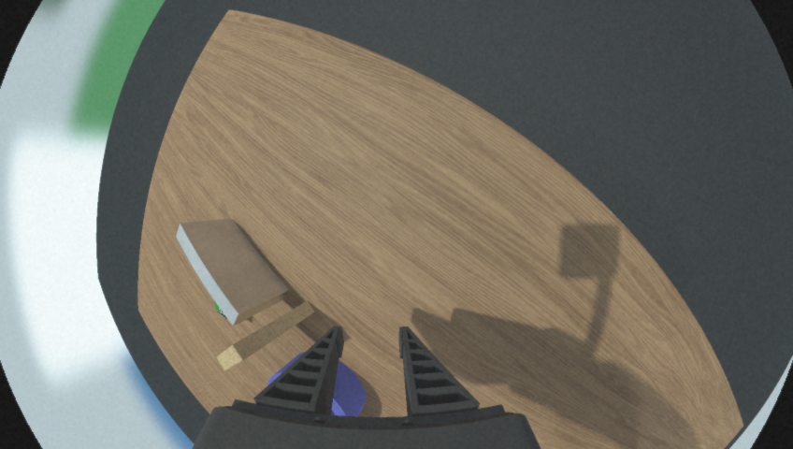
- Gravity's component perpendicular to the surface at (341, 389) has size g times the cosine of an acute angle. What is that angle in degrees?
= 90
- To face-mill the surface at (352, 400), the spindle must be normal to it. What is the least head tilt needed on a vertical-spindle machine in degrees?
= 90
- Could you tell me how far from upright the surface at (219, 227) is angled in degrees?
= 0
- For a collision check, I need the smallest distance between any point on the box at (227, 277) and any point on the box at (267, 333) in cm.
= 1.6
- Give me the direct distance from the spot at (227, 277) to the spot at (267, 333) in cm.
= 6.9
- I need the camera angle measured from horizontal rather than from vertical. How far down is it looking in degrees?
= 74
